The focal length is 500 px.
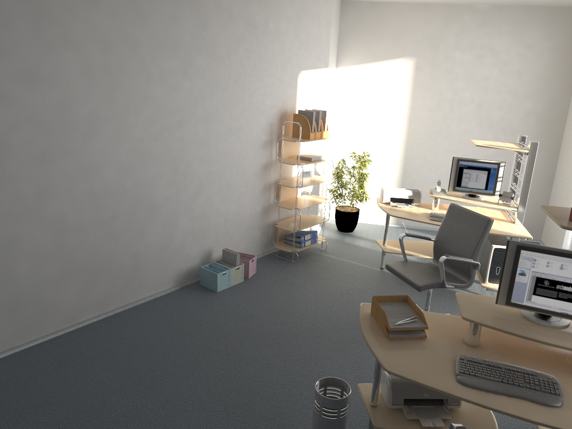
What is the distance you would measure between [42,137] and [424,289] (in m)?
3.07

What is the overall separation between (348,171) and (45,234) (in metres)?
4.10

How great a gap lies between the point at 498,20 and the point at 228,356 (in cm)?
526

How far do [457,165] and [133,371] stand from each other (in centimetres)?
372

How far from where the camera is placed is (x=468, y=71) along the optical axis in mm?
6410

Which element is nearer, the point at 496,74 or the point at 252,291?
the point at 252,291

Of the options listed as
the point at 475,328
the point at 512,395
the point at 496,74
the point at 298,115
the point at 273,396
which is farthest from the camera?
the point at 496,74

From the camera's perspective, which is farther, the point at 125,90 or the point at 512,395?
the point at 125,90

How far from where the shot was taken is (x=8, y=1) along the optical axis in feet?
10.3

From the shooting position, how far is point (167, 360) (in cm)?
368

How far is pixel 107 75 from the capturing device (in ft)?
12.4

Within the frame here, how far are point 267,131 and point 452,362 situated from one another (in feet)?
11.4

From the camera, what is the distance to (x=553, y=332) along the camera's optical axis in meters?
2.56

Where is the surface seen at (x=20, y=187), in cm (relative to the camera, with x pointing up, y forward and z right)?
(19, 347, -186)

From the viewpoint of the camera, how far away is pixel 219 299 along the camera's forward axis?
4.67 metres

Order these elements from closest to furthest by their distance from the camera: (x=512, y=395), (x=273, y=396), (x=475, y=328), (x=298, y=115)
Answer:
1. (x=512, y=395)
2. (x=475, y=328)
3. (x=273, y=396)
4. (x=298, y=115)

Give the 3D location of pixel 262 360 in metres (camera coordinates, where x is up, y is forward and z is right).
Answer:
(-1.10, 3.74, -0.18)

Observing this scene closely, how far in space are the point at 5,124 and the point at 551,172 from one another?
626 centimetres

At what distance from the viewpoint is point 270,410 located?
10.5 ft

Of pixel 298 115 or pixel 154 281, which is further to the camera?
pixel 298 115

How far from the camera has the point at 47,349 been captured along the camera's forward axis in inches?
147

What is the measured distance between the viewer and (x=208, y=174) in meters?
4.84

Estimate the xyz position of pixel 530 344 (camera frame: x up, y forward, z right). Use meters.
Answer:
(-0.72, 2.74, 1.35)
